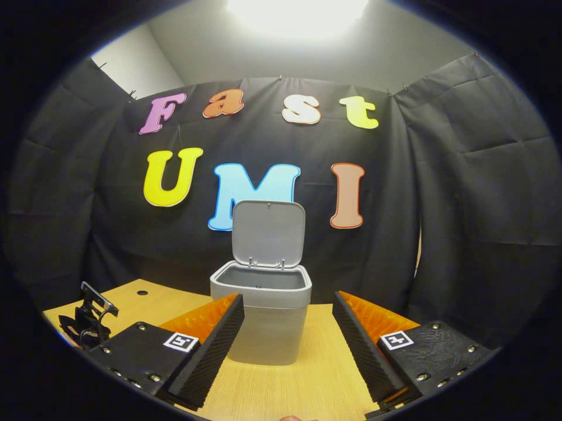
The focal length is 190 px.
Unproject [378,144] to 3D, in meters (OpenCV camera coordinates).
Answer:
(0.451, -0.354, 0.733)

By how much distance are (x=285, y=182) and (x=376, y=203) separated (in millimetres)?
401

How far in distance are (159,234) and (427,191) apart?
1183 mm

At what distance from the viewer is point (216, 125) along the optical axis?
2.456 ft

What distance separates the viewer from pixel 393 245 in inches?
26.92

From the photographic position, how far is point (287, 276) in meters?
0.474

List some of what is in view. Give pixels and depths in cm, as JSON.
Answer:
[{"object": "grey bin", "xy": [261, 318], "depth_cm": 29.1}]

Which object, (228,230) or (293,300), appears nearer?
(293,300)

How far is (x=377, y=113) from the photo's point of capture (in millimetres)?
751

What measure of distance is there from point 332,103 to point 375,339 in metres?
1.007

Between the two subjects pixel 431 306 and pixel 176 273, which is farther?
pixel 176 273

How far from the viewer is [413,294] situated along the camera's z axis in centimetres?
59.3

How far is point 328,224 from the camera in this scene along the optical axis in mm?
711

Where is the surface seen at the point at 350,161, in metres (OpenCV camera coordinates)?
(0.293, -0.239, 0.721)

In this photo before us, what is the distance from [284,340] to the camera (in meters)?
0.293

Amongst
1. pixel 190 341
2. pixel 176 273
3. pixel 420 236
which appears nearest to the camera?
pixel 190 341

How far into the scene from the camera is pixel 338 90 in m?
0.779

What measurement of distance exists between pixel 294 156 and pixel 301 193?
174 millimetres
